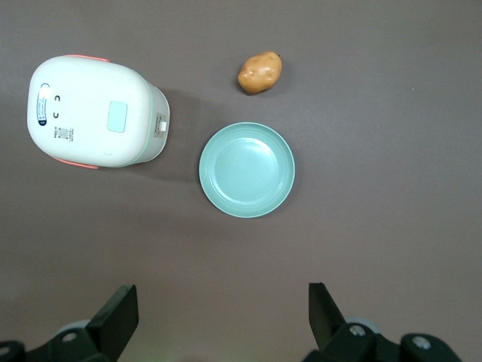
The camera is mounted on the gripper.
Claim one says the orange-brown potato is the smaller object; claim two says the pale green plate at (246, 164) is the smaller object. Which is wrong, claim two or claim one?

Claim two

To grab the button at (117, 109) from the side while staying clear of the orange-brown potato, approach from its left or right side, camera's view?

Left

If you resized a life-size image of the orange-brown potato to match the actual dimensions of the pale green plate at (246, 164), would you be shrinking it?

No

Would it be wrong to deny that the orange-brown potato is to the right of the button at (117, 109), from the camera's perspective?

Yes

